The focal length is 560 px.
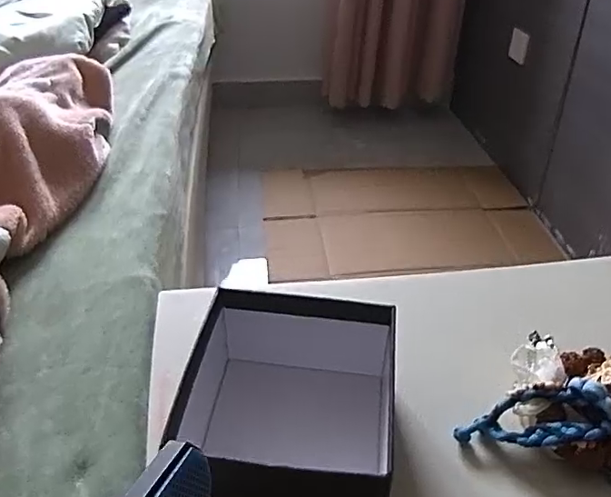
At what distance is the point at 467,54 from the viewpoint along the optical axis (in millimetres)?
1677

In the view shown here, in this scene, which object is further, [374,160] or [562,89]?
[374,160]

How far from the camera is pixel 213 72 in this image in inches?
68.82

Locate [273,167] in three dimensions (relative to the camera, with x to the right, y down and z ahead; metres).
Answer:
(-0.089, -0.215, 1.495)

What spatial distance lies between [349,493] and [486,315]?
0.20m

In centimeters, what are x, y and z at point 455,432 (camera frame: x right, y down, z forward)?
(8.1, 10.3, 29.1)

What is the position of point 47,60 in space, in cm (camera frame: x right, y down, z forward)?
(-34.9, -24.3, 65.1)

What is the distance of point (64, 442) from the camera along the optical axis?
29.0 centimetres

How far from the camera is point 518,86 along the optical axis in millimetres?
1353

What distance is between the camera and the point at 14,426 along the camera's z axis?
0.970 feet

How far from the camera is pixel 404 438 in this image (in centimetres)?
29.7

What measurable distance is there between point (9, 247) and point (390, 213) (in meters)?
1.00

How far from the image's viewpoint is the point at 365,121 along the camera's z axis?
174.5 centimetres

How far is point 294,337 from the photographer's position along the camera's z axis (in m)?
0.32

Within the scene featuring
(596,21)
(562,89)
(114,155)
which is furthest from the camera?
(562,89)

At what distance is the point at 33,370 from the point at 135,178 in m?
0.26

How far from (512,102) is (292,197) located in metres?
0.64

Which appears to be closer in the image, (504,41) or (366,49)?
(504,41)

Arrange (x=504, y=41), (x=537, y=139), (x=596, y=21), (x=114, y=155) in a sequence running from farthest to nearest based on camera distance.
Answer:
1. (x=504, y=41)
2. (x=537, y=139)
3. (x=596, y=21)
4. (x=114, y=155)

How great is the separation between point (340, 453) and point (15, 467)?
0.19m

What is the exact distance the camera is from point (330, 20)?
5.275 feet

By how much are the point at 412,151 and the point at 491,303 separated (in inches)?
48.91
